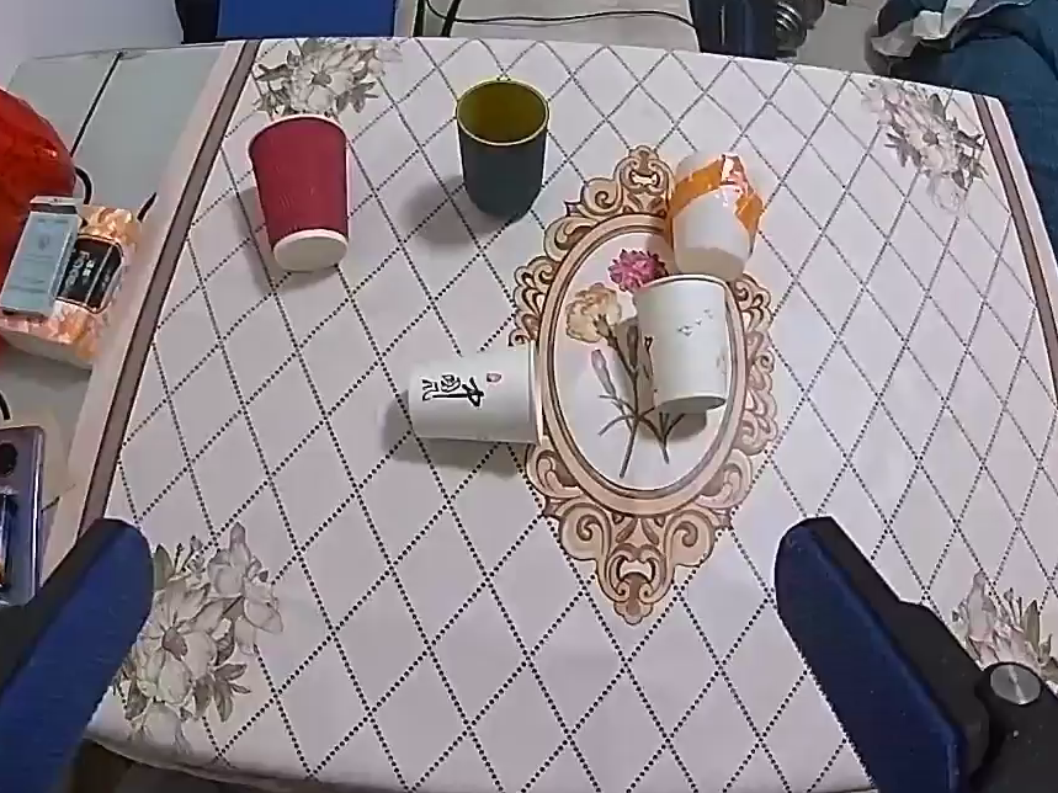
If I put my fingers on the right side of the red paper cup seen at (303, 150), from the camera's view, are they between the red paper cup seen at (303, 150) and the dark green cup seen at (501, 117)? Yes
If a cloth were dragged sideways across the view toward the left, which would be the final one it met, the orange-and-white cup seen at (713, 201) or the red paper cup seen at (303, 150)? The red paper cup
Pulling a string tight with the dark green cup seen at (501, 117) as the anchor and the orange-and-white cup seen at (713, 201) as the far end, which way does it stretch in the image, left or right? Right
